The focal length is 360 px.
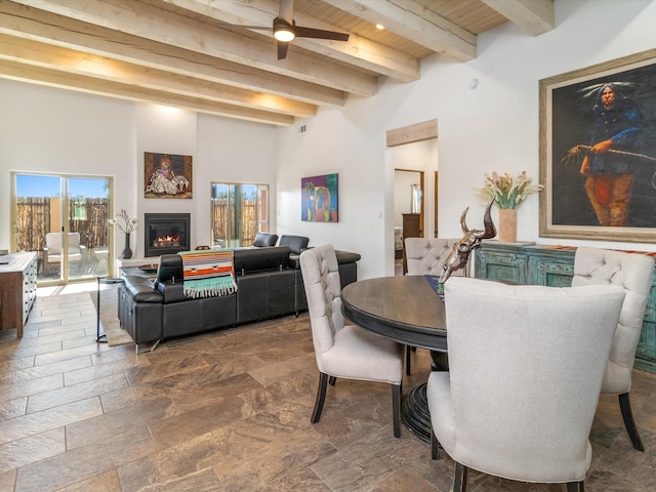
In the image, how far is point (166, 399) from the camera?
258 centimetres

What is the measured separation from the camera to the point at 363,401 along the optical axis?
254cm

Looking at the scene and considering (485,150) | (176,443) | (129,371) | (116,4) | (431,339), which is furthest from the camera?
(485,150)

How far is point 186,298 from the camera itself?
3664mm

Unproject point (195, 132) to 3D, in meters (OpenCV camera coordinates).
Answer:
(-2.89, -2.47, 7.90)

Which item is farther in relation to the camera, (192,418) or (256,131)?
(256,131)

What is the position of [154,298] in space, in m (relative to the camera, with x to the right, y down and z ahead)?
(-1.67, 0.51, 3.48)

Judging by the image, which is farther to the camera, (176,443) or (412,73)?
(412,73)

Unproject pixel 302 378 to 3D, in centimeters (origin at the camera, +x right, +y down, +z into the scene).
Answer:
(-20, 106, 289)

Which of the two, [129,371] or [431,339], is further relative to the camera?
[129,371]

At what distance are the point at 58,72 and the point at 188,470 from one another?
6575 millimetres

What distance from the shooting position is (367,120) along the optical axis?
6250mm

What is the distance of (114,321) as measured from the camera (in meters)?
4.45

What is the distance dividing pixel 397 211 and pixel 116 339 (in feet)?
20.9

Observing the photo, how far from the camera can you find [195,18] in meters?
4.06

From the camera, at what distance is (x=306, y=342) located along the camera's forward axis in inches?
146

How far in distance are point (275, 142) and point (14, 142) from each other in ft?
16.6

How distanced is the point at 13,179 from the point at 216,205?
3.62 m

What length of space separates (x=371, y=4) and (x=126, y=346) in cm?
404

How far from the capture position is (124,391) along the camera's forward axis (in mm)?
2703

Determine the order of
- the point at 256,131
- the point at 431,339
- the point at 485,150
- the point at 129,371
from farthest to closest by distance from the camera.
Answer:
the point at 256,131 > the point at 485,150 > the point at 129,371 > the point at 431,339

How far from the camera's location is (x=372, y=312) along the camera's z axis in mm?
1963

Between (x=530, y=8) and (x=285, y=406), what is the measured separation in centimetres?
416
